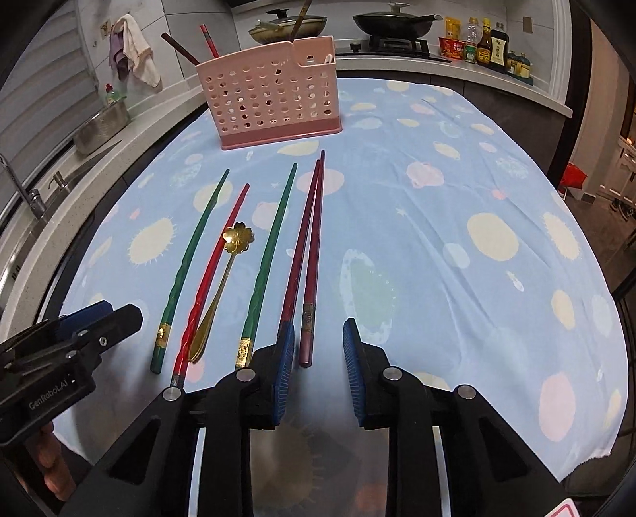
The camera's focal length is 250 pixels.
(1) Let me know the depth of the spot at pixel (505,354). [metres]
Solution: 0.118 m from the camera.
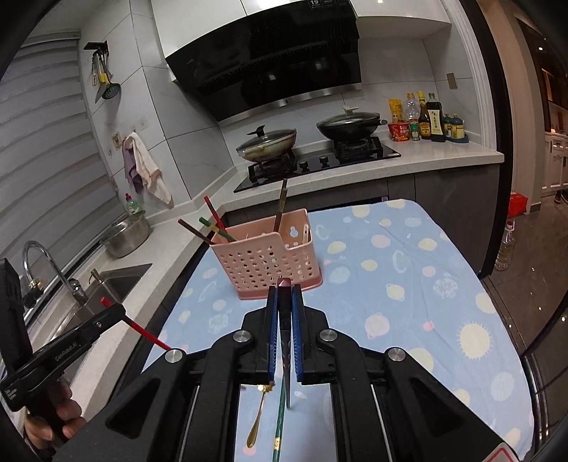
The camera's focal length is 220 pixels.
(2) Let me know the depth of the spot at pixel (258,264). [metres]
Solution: 0.401 m from the camera.
